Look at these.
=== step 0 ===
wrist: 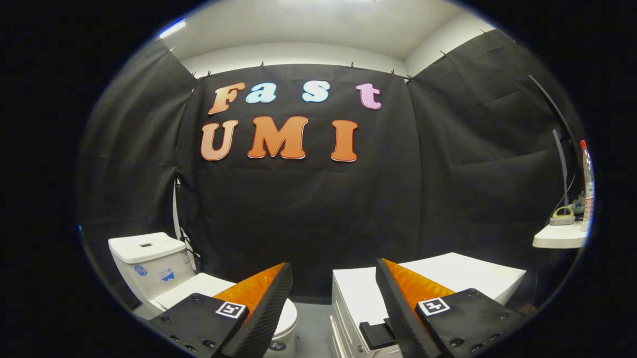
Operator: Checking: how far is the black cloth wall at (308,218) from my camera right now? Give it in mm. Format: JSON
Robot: {"value_mm": 1119}
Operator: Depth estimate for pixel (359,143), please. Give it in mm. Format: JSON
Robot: {"value_mm": 1160}
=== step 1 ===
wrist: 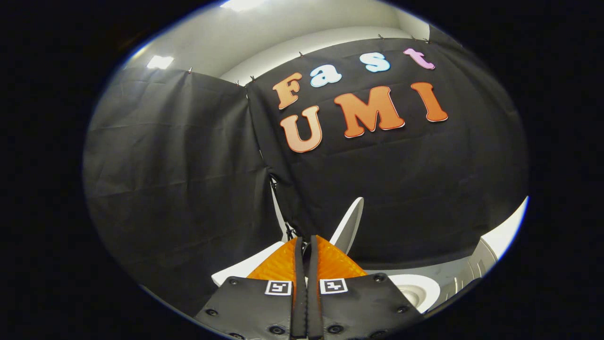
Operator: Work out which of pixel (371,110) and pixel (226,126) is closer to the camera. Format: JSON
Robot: {"value": "pixel (371,110)"}
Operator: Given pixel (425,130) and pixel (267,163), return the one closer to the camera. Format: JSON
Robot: {"value": "pixel (425,130)"}
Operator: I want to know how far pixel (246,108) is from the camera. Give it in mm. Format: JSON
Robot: {"value_mm": 1299}
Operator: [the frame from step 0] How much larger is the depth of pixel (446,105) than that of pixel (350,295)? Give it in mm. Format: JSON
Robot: {"value_mm": 595}
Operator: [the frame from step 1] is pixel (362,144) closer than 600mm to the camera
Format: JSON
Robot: {"value": false}
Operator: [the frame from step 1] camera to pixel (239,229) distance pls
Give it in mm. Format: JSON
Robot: {"value_mm": 958}
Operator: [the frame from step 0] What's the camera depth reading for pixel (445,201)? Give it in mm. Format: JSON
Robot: {"value_mm": 928}
